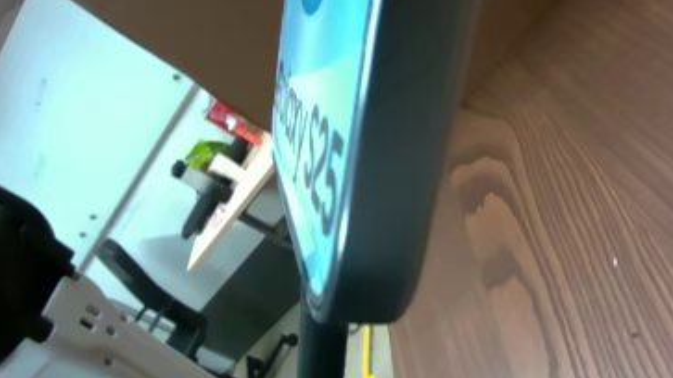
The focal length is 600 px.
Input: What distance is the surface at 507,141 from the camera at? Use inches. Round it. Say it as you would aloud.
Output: twenty-seven inches
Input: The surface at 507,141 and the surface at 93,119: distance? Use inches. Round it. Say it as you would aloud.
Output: ninety-three inches
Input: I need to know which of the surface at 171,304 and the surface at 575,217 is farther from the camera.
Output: the surface at 171,304
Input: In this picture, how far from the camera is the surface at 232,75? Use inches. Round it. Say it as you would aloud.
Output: thirty-two inches
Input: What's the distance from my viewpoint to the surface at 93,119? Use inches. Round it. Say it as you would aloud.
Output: one hundred four inches
